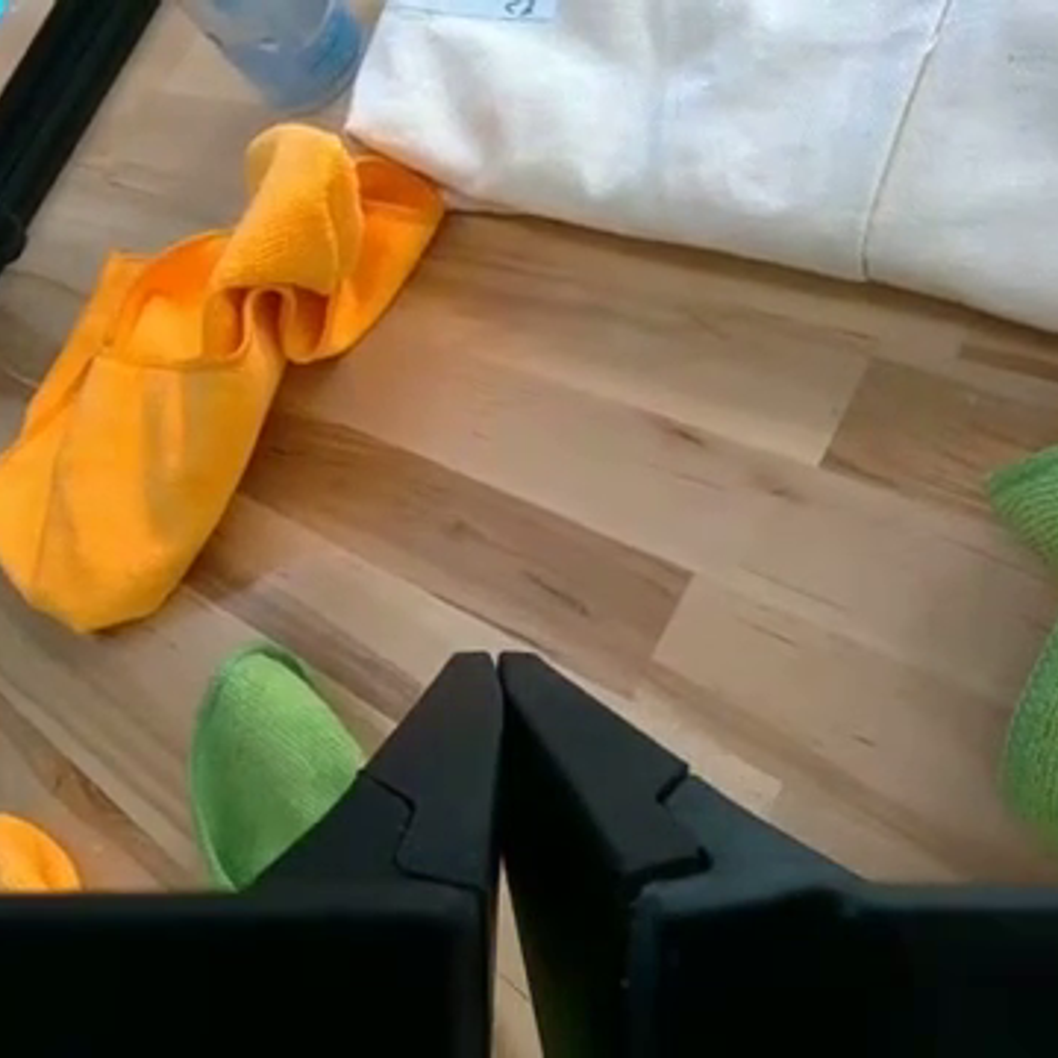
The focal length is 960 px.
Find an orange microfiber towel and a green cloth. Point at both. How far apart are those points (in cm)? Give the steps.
Orange microfiber towel: at (98, 498), depth ≈ 40.3 cm
Green cloth: at (274, 759), depth ≈ 30.7 cm
Gap across the image ≈ 12.5 cm
Depth gap = 40.3 - 30.7 = 9.6 cm
Straight-line distance = sqrt(gap across the image^2 + depth gap^2) = sqrt(12.5^2 + 9.6^2) = 15.8 cm
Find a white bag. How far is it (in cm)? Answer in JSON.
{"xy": [1047, 160], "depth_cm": 24.8}
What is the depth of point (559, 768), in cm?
7.7
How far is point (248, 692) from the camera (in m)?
0.312
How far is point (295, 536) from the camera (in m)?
0.380
